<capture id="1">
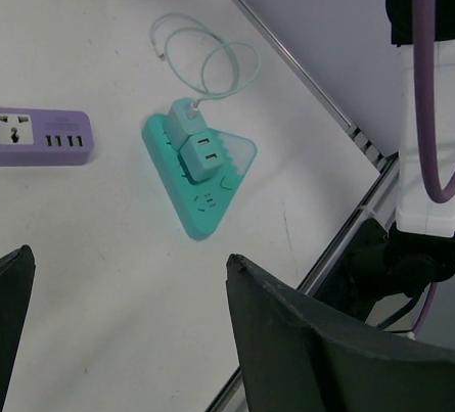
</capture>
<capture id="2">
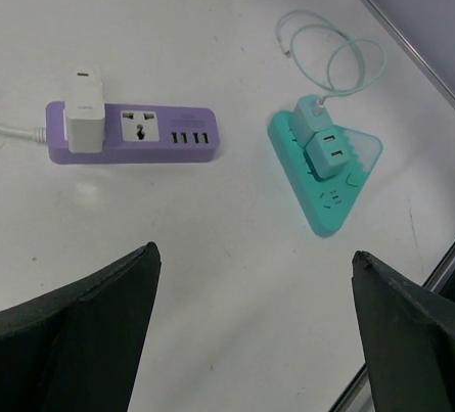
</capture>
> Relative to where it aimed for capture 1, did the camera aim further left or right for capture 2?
left
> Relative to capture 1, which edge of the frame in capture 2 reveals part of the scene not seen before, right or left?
left
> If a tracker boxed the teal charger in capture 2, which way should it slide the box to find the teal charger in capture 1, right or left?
left
